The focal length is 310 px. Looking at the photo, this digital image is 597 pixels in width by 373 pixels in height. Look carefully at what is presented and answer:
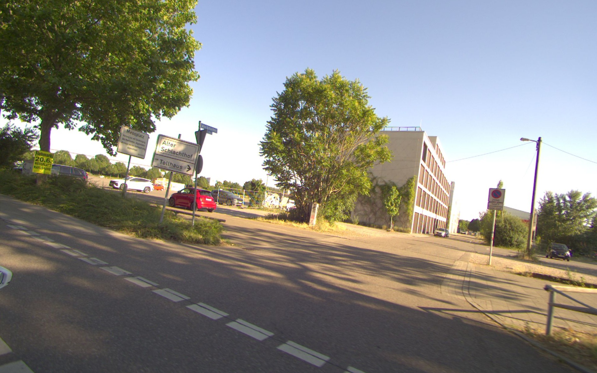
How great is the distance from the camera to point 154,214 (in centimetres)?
1085

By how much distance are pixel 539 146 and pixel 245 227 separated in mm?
21367

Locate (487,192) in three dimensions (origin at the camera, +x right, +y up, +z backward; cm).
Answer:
(842, 11, -1380)

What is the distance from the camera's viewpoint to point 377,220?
1833 inches

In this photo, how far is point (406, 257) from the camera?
40.4 ft

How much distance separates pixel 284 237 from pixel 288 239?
0.37m

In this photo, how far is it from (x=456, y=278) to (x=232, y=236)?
314 inches

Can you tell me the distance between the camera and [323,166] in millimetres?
19640

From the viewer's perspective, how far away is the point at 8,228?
696cm

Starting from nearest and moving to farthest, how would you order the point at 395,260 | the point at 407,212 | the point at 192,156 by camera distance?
the point at 192,156, the point at 395,260, the point at 407,212

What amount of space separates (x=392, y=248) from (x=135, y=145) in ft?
40.7

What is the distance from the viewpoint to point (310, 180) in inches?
792

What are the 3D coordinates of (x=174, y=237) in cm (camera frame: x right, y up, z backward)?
(-369, -121, -900)

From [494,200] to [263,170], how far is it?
14.0m

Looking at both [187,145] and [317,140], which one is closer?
[187,145]

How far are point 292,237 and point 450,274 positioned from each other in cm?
689

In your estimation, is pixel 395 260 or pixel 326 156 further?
pixel 326 156

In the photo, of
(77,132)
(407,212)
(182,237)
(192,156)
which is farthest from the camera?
(407,212)

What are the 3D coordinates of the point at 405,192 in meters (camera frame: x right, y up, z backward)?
(15.45, 0.32, -44.92)

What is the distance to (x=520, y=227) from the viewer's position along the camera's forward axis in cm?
4266

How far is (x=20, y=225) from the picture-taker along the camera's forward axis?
749 cm

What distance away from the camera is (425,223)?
56181 millimetres
